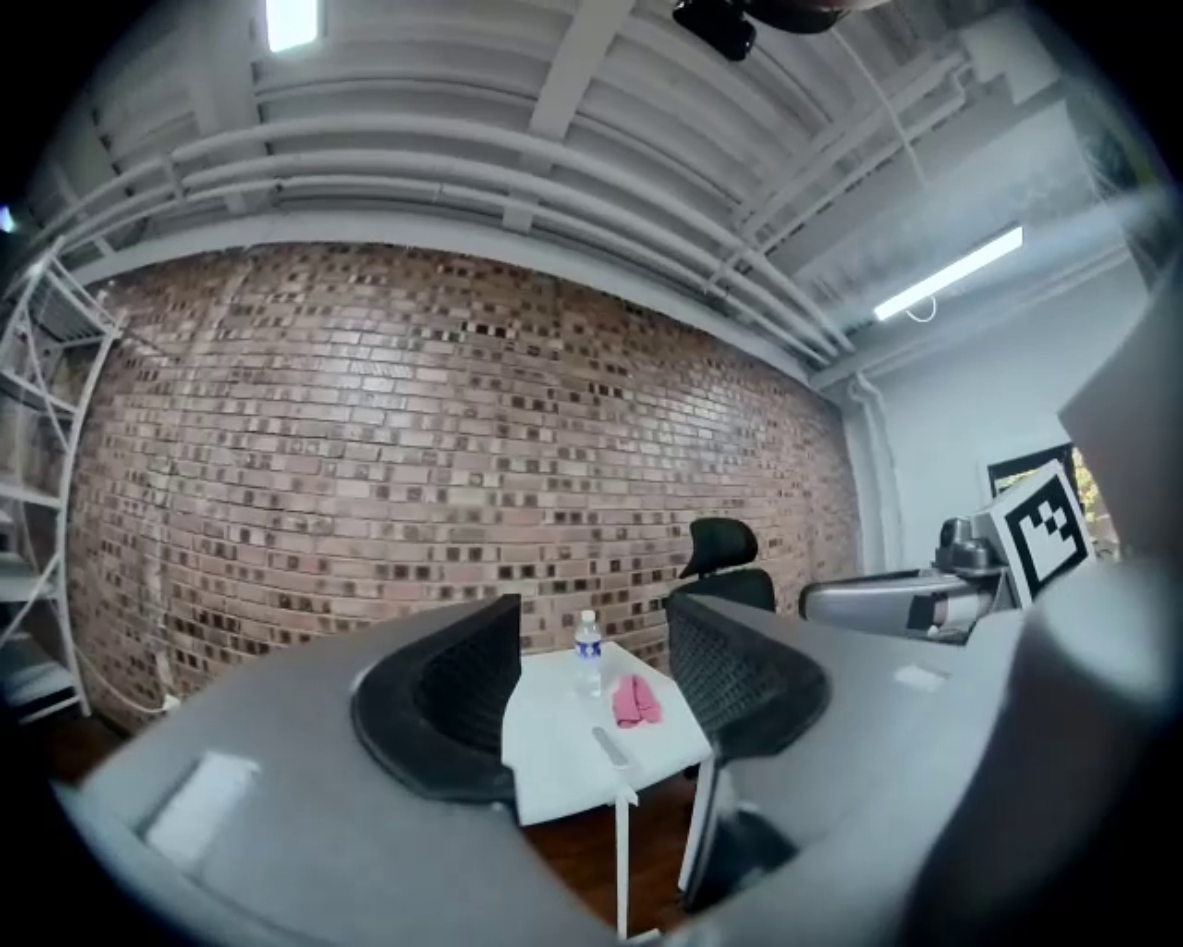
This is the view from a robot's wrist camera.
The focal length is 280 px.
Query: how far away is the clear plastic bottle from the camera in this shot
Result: The clear plastic bottle sits about 23 inches away.
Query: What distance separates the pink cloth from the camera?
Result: That's 19 inches.
